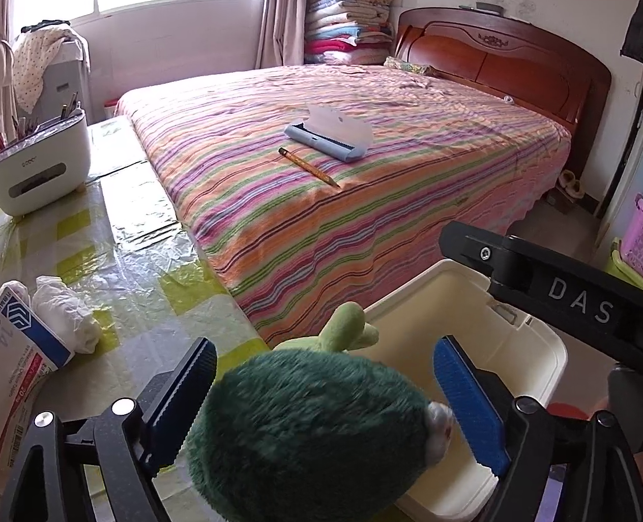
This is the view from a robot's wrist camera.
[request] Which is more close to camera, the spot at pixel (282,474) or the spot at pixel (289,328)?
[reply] The spot at pixel (282,474).
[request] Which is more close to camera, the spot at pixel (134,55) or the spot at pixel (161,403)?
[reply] The spot at pixel (161,403).
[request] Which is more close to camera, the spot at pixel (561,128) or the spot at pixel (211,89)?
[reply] The spot at pixel (211,89).
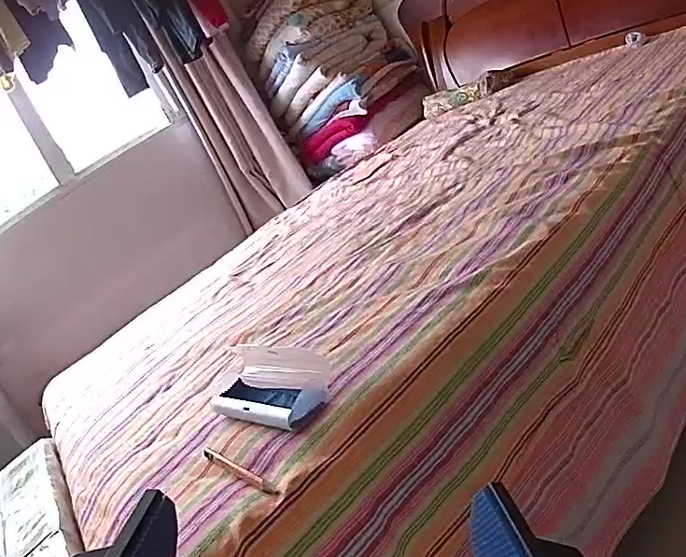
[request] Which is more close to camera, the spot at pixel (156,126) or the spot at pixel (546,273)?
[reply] The spot at pixel (546,273).
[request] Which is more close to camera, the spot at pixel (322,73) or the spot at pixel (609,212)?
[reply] The spot at pixel (609,212).
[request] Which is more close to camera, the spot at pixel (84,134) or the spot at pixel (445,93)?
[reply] The spot at pixel (445,93).
